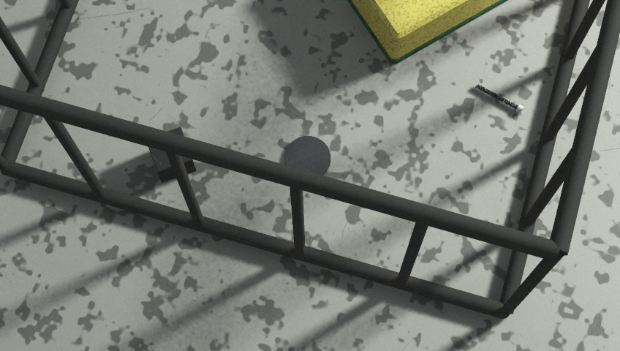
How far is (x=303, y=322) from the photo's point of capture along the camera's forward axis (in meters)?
0.553

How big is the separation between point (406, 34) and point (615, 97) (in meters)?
0.119

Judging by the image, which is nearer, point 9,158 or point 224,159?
point 224,159

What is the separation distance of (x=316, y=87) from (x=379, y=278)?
10.9cm

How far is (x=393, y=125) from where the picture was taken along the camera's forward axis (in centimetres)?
58.4

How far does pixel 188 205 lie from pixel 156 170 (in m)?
0.043

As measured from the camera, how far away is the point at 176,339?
551mm

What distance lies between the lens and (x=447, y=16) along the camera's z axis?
0.571 m

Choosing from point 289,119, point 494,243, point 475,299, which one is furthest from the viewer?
point 289,119

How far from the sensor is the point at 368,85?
1.937 feet

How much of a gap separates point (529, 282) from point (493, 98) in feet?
0.463

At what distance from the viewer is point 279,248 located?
55.5 cm

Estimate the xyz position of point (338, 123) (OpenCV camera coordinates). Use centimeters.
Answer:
(1.5, -2.7, 58.4)

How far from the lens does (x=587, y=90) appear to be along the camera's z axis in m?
0.448

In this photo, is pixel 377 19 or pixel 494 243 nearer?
pixel 494 243

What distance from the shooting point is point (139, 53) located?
59.7 centimetres

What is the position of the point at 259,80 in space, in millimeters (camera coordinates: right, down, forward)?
(-26, -50, 592)

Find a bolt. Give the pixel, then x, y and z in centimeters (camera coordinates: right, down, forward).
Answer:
[501,99], at (10.0, -4.0, 58.4)
